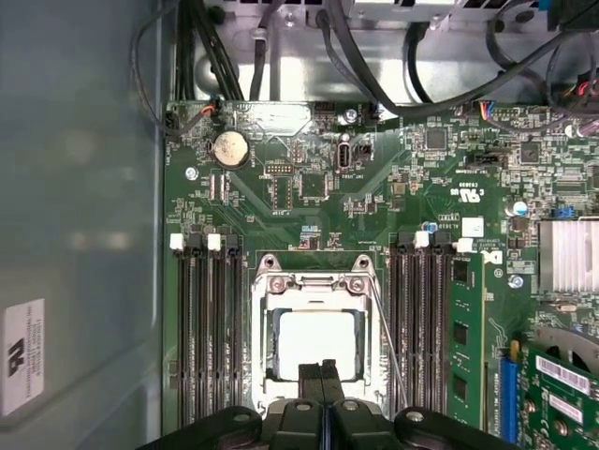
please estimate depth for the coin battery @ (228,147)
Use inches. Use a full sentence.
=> From the lens, the coin battery @ (228,147) is about 8.5 inches away.
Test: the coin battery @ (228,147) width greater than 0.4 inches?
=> yep
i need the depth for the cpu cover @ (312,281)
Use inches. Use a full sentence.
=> The cpu cover @ (312,281) lies at roughly 8.4 inches from the camera.
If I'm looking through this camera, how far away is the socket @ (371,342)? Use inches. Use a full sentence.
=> Seen from the camera, the socket @ (371,342) lies at a depth of 8.6 inches.
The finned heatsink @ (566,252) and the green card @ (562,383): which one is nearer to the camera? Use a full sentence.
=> Of the finned heatsink @ (566,252) and the green card @ (562,383), the shallower in depth is the green card.
